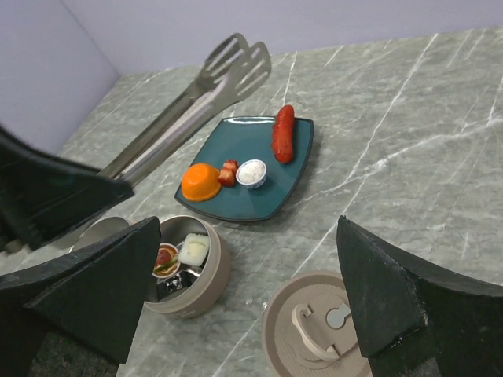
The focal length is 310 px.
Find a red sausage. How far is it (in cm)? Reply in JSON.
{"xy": [285, 118], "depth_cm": 43.9}
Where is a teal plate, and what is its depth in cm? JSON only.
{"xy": [241, 139], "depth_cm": 49.0}
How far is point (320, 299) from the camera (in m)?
0.30
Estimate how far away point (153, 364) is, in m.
0.34
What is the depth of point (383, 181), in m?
0.37
